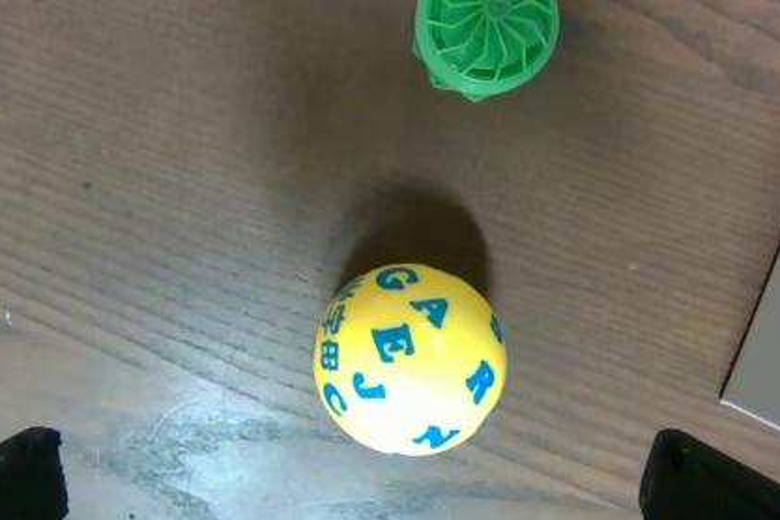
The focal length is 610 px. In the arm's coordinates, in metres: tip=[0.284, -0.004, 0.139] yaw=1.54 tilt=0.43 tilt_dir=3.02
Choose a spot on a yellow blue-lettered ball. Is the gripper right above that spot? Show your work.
Yellow blue-lettered ball: pixel (408, 339)
Going straight down, the gripper lands at: (329, 345)
Error right in the picture ≈ 0.024 m
Error up in the picture ≈ 0.004 m
Picture right, in the arm's axes = (cos(yaw), sin(yaw)) = (cos(1.54), sin(1.54)) = (0.031, 1.000)
Picture up, in the arm's axes = (-sin(yaw), cos(yaw)) = (-1.000, 0.031)
Move = error right · picture right + error up · picture up = 0.024 · (0.031, 1.000) + 0.004 · (-1.000, 0.031) = (-0.003, 0.024) m
New position = tip + move = (0.284, -0.004) + (-0.003, 0.024) = (0.281, 0.020) m
Distance to move = √((-0.003)² + 0.024²) = 0.024 m
Lined up (within 0.02 m)? 0.024 ≥ 0.02, so no
